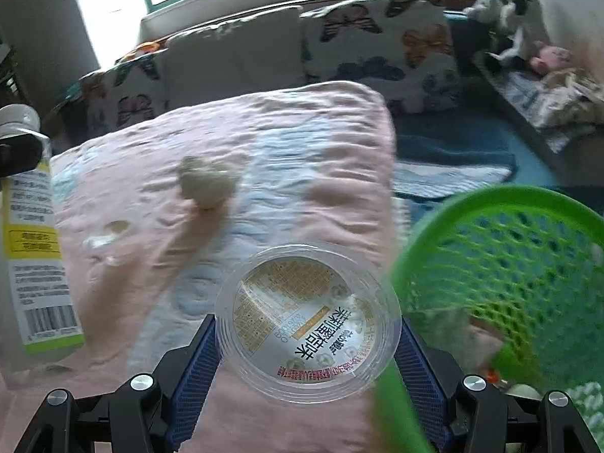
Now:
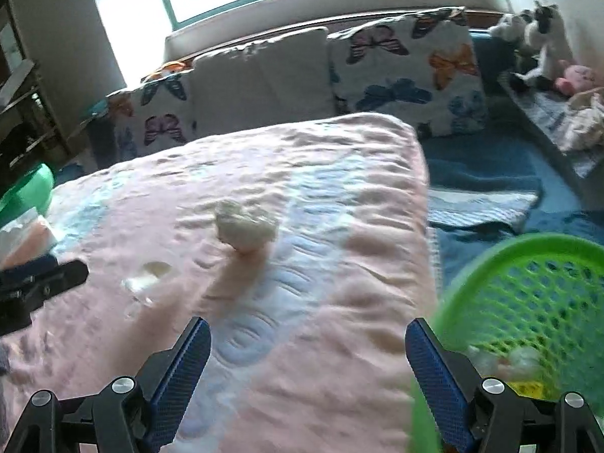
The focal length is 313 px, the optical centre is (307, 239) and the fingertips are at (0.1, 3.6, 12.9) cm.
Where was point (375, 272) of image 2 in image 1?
[335, 220]
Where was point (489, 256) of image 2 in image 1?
[455, 203]
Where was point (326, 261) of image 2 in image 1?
[286, 211]
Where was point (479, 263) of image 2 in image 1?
[444, 209]
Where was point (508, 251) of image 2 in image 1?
[475, 199]
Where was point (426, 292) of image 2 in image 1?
[389, 239]
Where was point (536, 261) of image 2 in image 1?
[506, 212]
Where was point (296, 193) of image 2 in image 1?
[260, 152]
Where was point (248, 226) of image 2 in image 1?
[209, 179]
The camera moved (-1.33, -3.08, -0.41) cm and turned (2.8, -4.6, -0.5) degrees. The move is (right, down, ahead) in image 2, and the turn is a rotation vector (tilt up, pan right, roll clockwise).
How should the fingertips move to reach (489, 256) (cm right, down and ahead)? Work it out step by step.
In image 1: (455, 203)
Lens distortion: too large to triangulate
Estimated depth ≈ 21.7 cm
Right of the camera ≈ 14.4 cm
Down from the camera ≈ 1.3 cm
From the fingertips = (right, down, depth) - fingertips = (14.4, 1.3, 21.7) - (0.1, 3.6, 12.9) = (14.3, -2.3, 8.8) cm
Would closing now pinch that exact spot? no
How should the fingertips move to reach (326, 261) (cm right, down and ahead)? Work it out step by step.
In image 1: (286, 211)
Lens distortion: small
Corrected for the turn = (286, 211) rotated by (-2.8, 4.6, 0.5) degrees = (311, 226)
Parallax in y = 226 - 261 = -35 px
Pixels from centre = 226 - 239 = -13 px
Depth = (focal length * move down - pixels from centre * move ahead) / parallax = (313 * (-3.08) - (-13) * (-0.41)) / (-35) = (-964.04 - 5.33) / (-35) = -969.37 / (-35) = 27.7 cm
Right of the camera = (x - centre x) * depth / focal length = (326 - 307) * 27.7 / 313 = 1.7 cm
Down from the camera = (y - centre y) * depth / focal length = (261 - 239) * 27.7 / 313 = 1.9 cm
From the fingertips = (right, down, depth) - fingertips = (1.7, 1.9, 27.7) - (0.1, 3.6, 12.9) = (1.6, -1.7, 14.8) cm
Would closing now pinch that exact spot? no
